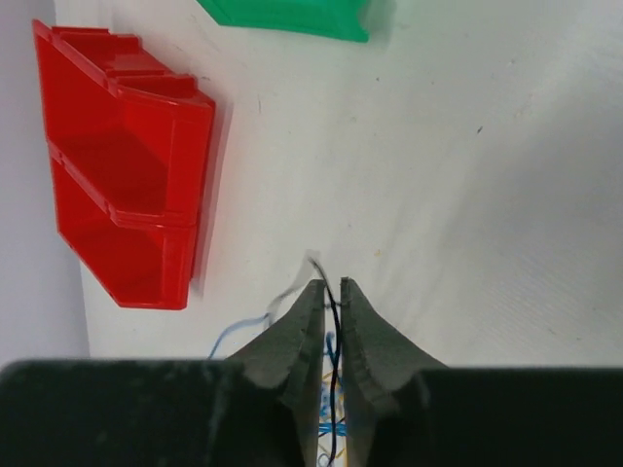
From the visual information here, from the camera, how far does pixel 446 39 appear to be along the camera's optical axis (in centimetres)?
22.2

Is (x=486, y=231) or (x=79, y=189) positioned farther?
(x=79, y=189)

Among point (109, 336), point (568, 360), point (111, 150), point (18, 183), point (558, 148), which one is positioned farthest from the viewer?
point (109, 336)

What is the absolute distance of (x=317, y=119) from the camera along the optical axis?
0.972ft

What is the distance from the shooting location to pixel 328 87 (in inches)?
11.11

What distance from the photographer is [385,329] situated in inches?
3.78

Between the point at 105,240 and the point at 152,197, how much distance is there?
0.146 metres

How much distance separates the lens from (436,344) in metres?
0.288

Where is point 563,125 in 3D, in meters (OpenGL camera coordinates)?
(0.123, 0.053, -0.197)

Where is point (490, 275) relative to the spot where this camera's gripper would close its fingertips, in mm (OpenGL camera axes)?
(102, -8, -97)

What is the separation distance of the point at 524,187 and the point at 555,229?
0.027 meters

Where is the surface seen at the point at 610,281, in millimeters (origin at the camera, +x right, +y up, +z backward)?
(152, -25, -204)

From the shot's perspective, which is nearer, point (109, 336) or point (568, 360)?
point (568, 360)

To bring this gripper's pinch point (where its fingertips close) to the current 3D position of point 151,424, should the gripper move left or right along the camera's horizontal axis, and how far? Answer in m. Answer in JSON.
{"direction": "left", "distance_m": 0.016}

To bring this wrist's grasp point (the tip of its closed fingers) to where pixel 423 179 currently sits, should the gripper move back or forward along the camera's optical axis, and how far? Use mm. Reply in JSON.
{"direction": "forward", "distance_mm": 107}

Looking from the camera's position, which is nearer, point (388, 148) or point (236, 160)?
point (388, 148)

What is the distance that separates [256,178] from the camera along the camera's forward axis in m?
0.361

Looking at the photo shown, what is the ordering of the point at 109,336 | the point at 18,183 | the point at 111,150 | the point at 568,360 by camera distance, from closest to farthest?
the point at 568,360
the point at 111,150
the point at 18,183
the point at 109,336

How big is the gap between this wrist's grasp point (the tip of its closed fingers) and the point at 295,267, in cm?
21.4

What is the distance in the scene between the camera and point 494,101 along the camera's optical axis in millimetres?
215

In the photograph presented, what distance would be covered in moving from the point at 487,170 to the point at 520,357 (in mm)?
118

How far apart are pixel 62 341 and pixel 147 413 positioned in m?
0.967

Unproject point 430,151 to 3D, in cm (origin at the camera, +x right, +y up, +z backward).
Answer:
(7.1, 5.0, -24.7)

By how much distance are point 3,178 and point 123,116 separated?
26.1 centimetres

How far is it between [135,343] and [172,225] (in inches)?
14.91

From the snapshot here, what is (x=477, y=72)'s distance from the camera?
0.710 ft

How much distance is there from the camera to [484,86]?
0.216 meters
